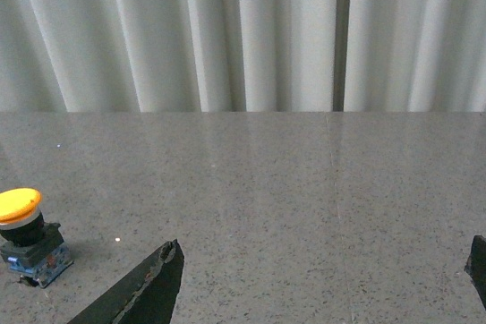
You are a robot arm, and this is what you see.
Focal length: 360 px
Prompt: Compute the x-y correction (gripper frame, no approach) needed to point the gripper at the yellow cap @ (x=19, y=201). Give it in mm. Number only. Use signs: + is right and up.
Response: [-218, -90]

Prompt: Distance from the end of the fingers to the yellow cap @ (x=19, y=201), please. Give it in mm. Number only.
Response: 280

